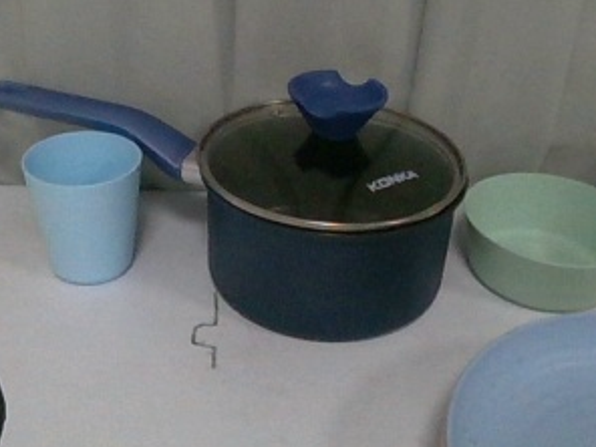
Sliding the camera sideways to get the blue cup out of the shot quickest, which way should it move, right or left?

right

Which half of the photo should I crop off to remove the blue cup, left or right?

left

